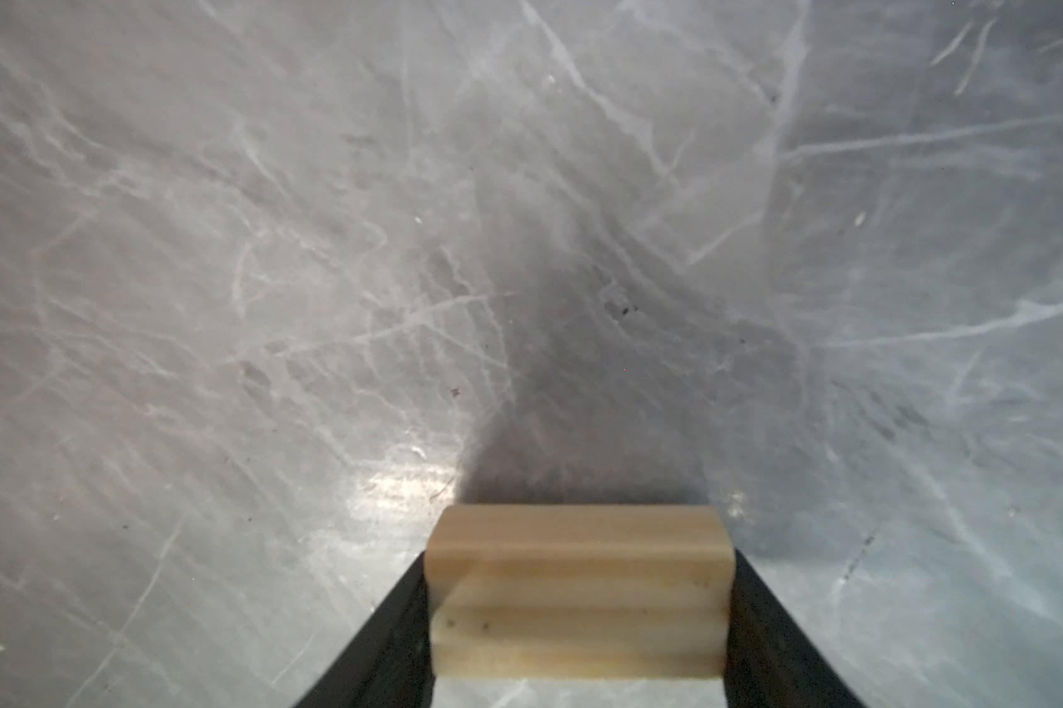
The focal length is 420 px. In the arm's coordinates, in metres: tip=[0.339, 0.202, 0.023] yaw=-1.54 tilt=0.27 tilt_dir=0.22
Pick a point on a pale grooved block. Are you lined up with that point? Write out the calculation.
Pale grooved block: at (581, 607)
Spot straight below the gripper: (574, 572)
Offset right in the picture ≈ 0.002 m
Offset up in the picture ≈ 0.003 m
Picture right, in the arm's axes = (cos(yaw), sin(yaw)) = (cos(-1.54), sin(-1.54)) = (0.031, -1.000)
Picture up, in the arm's axes = (-sin(yaw), cos(yaw)) = (1.000, 0.031)
Move = offset right · picture right + offset up · picture up = 0.002 · (0.031, -1.000) + 0.003 · (1.000, 0.031) = (0.003, -0.002) m
Target = tip + move = (0.339, 0.202) + (0.003, -0.002) = (0.342, 0.200) m
Distance to move = √(0.003² + (-0.002)²) = 0.004 m
Lined up (within 0.02 m)? 0.004 < 0.02, so yes
